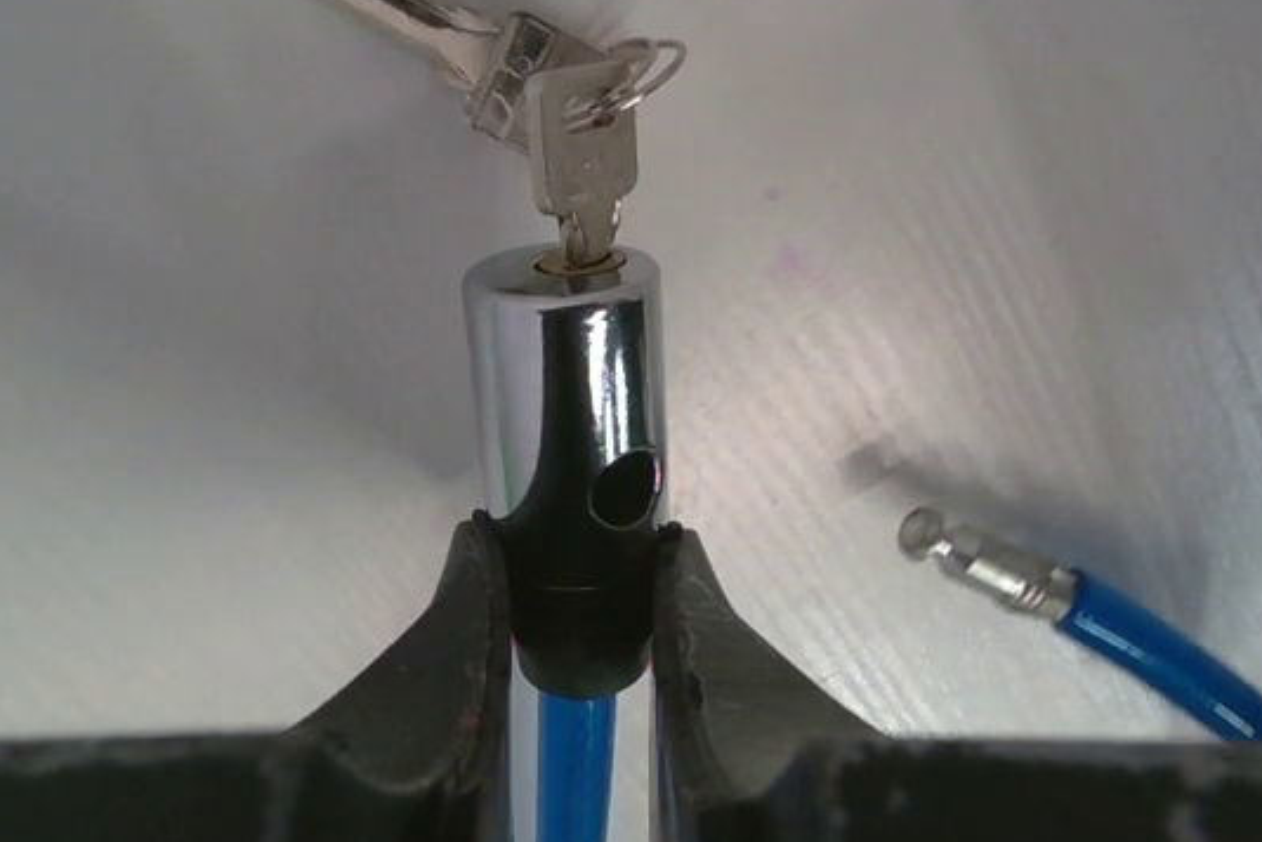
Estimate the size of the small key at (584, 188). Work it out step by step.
True size ≈ 2.3 cm
Endpoints: (576, 66), (590, 264)
Size in the image = √((590 - 576)² + (264 - 66)²) = 198 px
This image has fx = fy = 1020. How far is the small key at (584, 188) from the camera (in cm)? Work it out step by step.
Distance from the camera = focal length · true size / size in the image = 1020 · 2.3 / 198 = 11.8 cm
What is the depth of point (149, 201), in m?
0.136
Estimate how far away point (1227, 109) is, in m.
0.159
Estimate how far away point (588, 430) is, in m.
0.121
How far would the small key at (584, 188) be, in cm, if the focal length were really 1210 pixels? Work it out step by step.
Distance from the camera = focal length · true size / size in the image = 1210 · 2.3 / 198 = 14.1 cm
